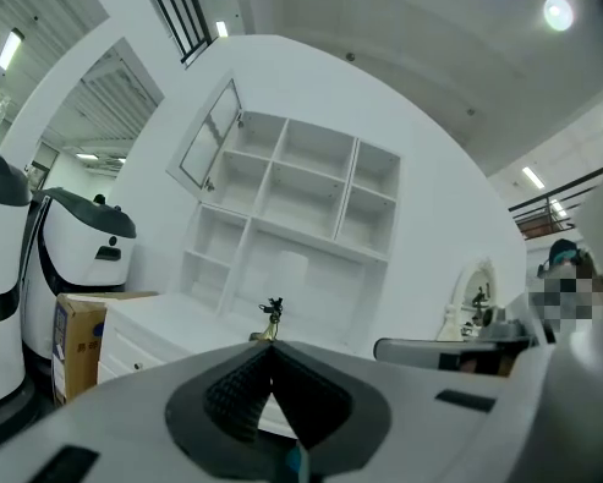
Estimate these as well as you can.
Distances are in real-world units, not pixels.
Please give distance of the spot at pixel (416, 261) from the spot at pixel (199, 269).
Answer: 137.9 cm
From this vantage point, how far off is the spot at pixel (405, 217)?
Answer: 118.8 cm
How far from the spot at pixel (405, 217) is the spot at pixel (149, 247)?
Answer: 177.0 cm
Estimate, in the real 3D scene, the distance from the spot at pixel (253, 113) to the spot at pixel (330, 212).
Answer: 76.6 cm
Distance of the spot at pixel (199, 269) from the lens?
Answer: 100.3 cm
